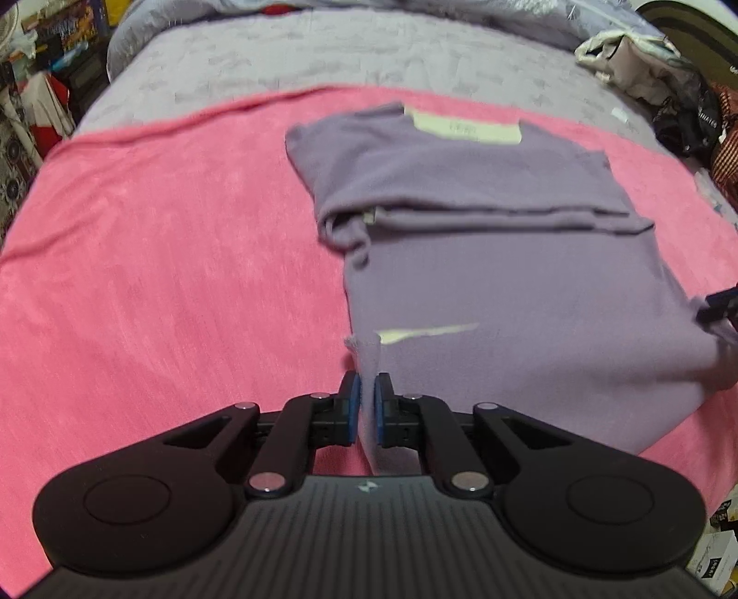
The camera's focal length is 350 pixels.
How far away from the viewer does the point at <228, 56> sit?

42.4 centimeters.

depth check: the point at <432, 577> beyond the point at <141, 62>? Answer yes or no.

No.

Locate a pink blanket with one point.

<162, 277>

